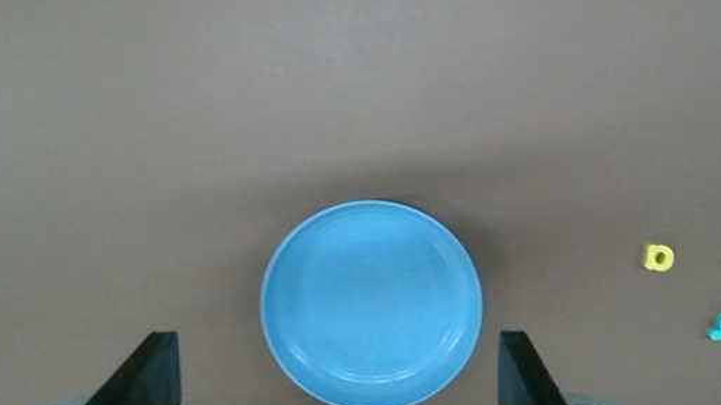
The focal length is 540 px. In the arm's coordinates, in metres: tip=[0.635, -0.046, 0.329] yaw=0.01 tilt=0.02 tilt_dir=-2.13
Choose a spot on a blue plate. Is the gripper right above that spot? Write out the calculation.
Blue plate: at (372, 293)
Going straight down, the gripper lands at: (368, 167)
Gap right in the picture ≈ 0.001 m
Gap up in the picture ≈ -0.117 m
Picture right, in the arm's axes = (cos(yaw), sin(yaw)) = (cos(0.01), sin(0.01)) = (1.000, 0.010)
Picture up, in the arm's axes = (-sin(yaw), cos(yaw)) = (-0.010, 1.000)
Move = gap right · picture right + gap up · picture up = 0.001 · (1.000, 0.010) + (-0.117) · (-0.010, 1.000) = (0.002, -0.117) m
Goal = tip + move = (0.635, -0.046) + (0.002, -0.117) = (0.637, -0.163) m
Distance to move = √(0.002² + (-0.117)²) = 0.117 m
Lined up (within 0.02 m)? 0.117 ≥ 0.02, so no
